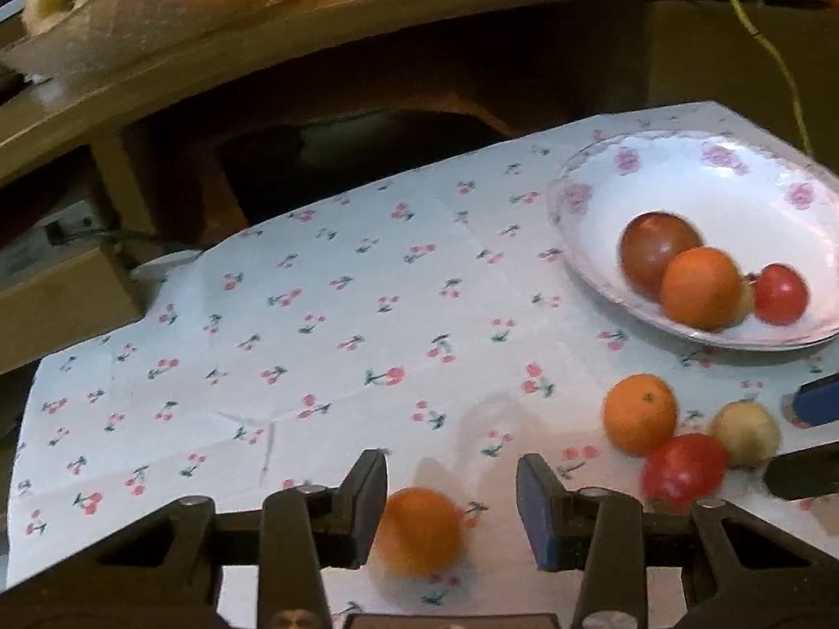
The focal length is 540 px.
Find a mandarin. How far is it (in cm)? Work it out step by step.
Location: (640, 411)
Opposite edges: (639, 374), (639, 456)
Span in the image = 456 - 374 = 82 px
Physical span ≈ 3.1 cm
Distance from the camera = focal length · physical span / span in the image = 540 · 3.1 / 82 = 20.4 cm
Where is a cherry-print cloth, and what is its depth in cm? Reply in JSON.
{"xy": [338, 344], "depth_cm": 25.8}
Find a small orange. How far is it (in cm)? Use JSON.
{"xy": [419, 529], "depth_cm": 16.2}
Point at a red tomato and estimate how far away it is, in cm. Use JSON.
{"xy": [684, 471], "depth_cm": 17.0}
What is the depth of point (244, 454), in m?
0.22
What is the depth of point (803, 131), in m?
0.44
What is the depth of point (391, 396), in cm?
23.4
